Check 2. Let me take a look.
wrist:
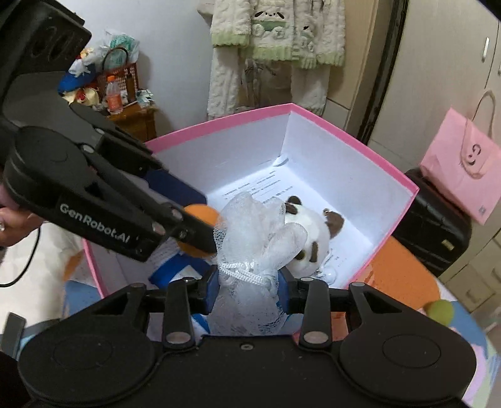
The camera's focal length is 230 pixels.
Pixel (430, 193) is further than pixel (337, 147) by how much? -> 33.2 cm
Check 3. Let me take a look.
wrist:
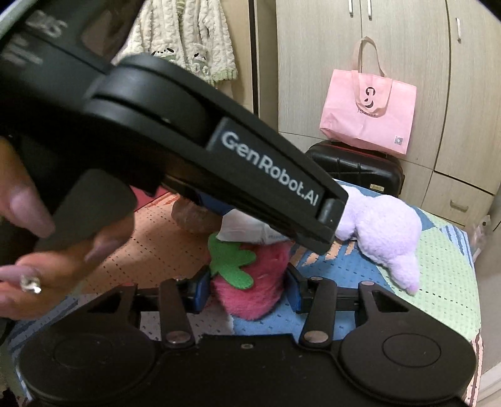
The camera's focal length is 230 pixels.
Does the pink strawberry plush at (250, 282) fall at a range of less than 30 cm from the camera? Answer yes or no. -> Yes
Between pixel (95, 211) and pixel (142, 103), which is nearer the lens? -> Pixel (142, 103)
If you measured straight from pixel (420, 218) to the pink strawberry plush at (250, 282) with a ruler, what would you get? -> 23.2 cm
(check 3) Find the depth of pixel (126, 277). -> 17.0 cm
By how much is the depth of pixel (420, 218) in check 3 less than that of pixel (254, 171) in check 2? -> 12.2 cm
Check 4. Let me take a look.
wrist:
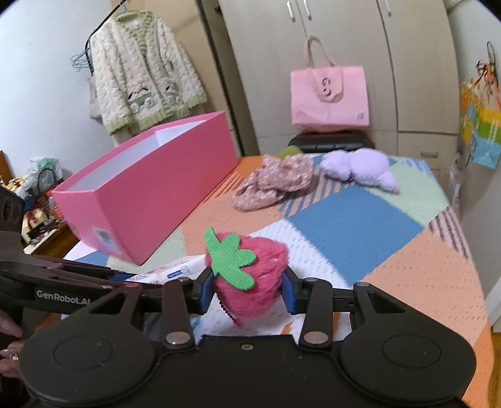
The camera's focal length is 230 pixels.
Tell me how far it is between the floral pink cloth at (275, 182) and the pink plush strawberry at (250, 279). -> 18.5 cm
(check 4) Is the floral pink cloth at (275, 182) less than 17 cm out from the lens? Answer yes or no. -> No
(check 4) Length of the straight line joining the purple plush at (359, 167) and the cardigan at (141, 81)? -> 103.4 cm
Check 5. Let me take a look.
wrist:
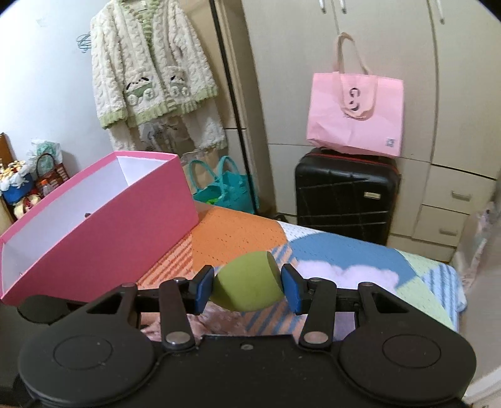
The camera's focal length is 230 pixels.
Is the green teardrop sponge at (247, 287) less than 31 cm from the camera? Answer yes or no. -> Yes
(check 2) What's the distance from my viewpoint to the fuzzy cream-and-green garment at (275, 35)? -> 63.0 cm
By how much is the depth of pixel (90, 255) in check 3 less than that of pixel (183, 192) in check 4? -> 25.2 cm
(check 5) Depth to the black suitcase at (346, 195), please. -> 70.2 cm
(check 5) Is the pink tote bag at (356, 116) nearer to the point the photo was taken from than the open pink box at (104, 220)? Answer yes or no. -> No
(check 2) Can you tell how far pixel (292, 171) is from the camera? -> 35.9 cm
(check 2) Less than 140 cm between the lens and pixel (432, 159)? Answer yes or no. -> Yes
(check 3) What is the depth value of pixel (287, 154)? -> 6.5 cm
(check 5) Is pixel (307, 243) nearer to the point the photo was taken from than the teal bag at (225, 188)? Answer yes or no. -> Yes
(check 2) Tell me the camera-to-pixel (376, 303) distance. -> 7.6 cm
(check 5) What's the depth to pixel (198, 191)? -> 109.4 cm
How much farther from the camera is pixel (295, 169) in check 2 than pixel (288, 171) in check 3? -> 28.3 cm
